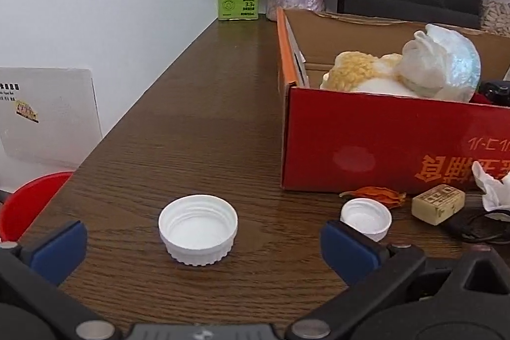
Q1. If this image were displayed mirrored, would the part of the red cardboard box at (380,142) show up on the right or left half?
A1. left

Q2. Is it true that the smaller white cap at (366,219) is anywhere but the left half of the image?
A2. yes

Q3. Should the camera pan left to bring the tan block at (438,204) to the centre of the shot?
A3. no

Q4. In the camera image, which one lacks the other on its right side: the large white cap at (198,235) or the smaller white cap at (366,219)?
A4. the smaller white cap

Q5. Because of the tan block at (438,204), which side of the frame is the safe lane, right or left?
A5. left

